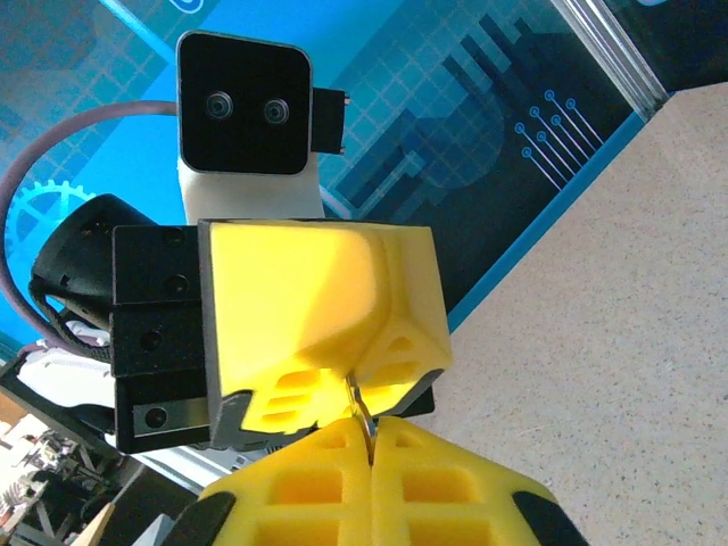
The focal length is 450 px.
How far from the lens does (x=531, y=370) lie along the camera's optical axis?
544mm

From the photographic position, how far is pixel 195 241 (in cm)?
13.8

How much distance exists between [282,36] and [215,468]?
0.602 m

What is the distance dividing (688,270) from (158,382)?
1.716ft

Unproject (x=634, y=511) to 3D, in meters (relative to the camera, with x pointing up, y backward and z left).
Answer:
(-0.187, -0.353, -0.215)

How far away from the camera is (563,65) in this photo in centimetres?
75.0

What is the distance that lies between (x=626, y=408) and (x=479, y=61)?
57.4 centimetres

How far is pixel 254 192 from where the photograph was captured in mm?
154

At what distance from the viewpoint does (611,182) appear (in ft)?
2.232

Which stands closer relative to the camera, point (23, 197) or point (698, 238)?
point (698, 238)

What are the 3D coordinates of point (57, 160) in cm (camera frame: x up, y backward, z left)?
(17.2, -64.9, 45.4)

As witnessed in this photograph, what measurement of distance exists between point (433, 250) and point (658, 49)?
828 mm

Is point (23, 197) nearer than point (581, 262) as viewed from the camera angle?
No

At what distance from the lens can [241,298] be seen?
82mm

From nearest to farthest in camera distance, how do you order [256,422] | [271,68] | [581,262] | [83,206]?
[256,422] → [271,68] → [83,206] → [581,262]

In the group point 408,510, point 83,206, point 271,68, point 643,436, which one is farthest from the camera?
point 643,436

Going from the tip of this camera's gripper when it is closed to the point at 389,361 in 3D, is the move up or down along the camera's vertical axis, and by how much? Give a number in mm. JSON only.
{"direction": "up", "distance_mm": 18}

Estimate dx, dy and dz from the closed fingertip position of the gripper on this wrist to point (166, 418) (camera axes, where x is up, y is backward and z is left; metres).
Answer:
(-0.008, -0.040, 0.061)

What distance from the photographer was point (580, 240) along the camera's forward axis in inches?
25.35

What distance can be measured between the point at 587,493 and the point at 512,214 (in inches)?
20.19

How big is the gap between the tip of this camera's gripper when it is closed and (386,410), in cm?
2.7

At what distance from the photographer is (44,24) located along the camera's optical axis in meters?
0.618

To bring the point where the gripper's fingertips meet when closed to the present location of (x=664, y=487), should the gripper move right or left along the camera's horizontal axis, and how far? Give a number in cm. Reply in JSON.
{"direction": "right", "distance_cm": 23.5}

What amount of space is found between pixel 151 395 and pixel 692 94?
0.838 metres

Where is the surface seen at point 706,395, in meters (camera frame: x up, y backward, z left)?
(-0.099, -0.369, -0.286)

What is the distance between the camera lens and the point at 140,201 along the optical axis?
680 millimetres

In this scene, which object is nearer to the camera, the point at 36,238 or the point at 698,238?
the point at 698,238
